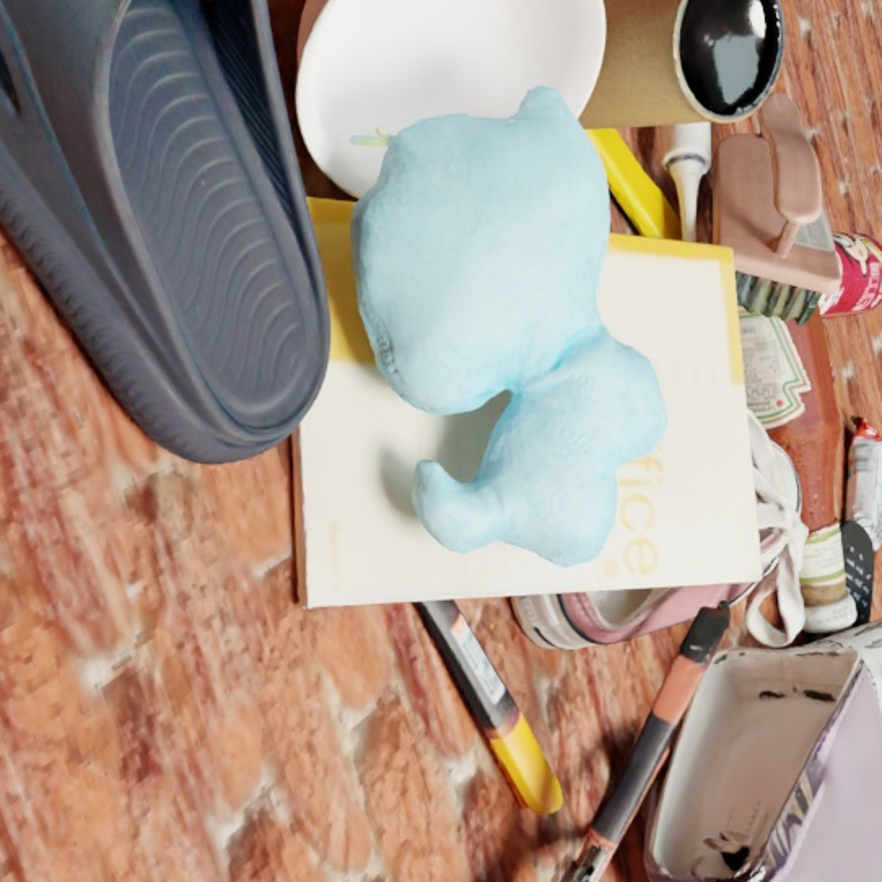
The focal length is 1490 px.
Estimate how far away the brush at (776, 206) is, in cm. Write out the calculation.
Edge pixels: (759, 108), (805, 322)
Real size across the view ≈ 11.3 cm
Apparent size = √((805 − 759)² + (322 − 108)²) = 219 px
Distance = focal length × real size / apparent size = 1490 × 11.3 / 219 = 76.9 cm
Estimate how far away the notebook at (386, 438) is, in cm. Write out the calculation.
Edge pixels: (293, 441), (749, 441)
Real size across the view ≈ 17.4 cm
Apparent size = 749 − 293 = 456 px
Distance = focal length × real size / apparent size = 1490 × 17.4 / 456 = 56.9 cm
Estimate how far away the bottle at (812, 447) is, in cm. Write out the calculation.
Edge pixels: (774, 318), (845, 628)
Real size across the view ≈ 17.6 cm
Apparent size = √((845 − 774)² + (628 − 318)²) = 318 px
Distance = focal length × real size / apparent size = 1490 × 17.6 / 318 = 82.5 cm
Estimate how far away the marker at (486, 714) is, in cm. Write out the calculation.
Edge pixels: (435, 601), (552, 814)
Real size across the view ≈ 9.4 cm
Apparent size = √((552 − 435)² + (814 − 601)²) = 243 px
Distance = focal length × real size / apparent size = 1490 × 9.4 / 243 = 57.6 cm
